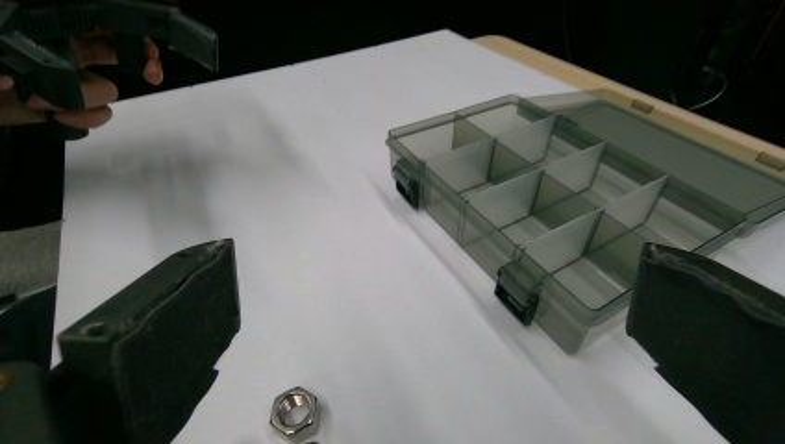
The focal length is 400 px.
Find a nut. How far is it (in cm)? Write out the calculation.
Pixel: (295, 415)
Edge pixels: (271, 414), (319, 414)
Size in pixels = 319 - 271 = 48 px
Actual size ≈ 2.3 cm
Depth = focal length · actual size / size in pixels = 400 · 2.3 / 48 = 19.2 cm
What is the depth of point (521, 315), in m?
0.22
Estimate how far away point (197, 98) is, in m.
0.47
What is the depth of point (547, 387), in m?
0.20
